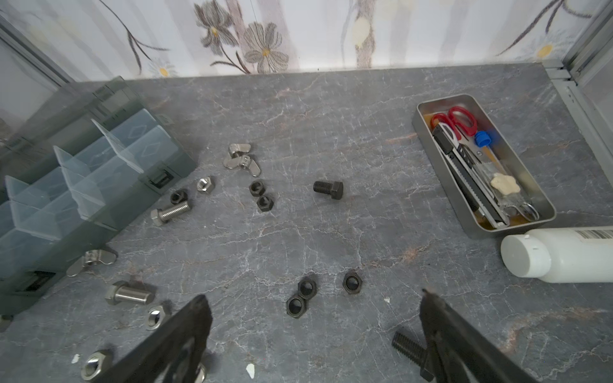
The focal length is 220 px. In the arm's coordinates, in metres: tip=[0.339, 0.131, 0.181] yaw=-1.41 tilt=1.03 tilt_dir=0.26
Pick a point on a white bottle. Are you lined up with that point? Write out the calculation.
White bottle: pixel (563, 255)
Where the gripper would land, going straight down: (337, 318)
Gap right in the picture: about 0.219 m
Gap up in the picture: about 0.045 m
Picture right, in the arm's axes = (cos(yaw), sin(yaw)) = (cos(-1.41), sin(-1.41)) = (0.160, -0.987)
Picture up, in the arm's axes = (-sin(yaw), cos(yaw)) = (0.987, 0.160)
Move = gap right * picture right + gap up * picture up = 0.219 * (0.160, -0.987) + 0.045 * (0.987, 0.160) = (0.079, -0.209) m
Goal = tip + move = (0.339, 0.131) + (0.079, -0.209) = (0.418, -0.078) m
Length of the move = sqrt(0.079^2 + (-0.209)^2) = 0.223 m
Lined up (within 0.02 m)? 0.223 >= 0.02, so no
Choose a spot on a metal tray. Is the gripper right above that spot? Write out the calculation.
Metal tray: pixel (517, 225)
Where the gripper would land, going straight down: (337, 318)
Gap right in the picture: about 0.202 m
Gap up in the picture: about 0.079 m
Picture right, in the arm's axes = (cos(yaw), sin(yaw)) = (cos(-1.41), sin(-1.41)) = (0.160, -0.987)
Picture up, in the arm's axes = (-sin(yaw), cos(yaw)) = (0.987, 0.160)
Move = gap right * picture right + gap up * picture up = 0.202 * (0.160, -0.987) + 0.079 * (0.987, 0.160) = (0.110, -0.187) m
Goal = tip + move = (0.339, 0.131) + (0.110, -0.187) = (0.449, -0.056) m
Length of the move = sqrt(0.110^2 + (-0.187)^2) = 0.217 m
Lined up (within 0.02 m)? 0.217 >= 0.02, so no
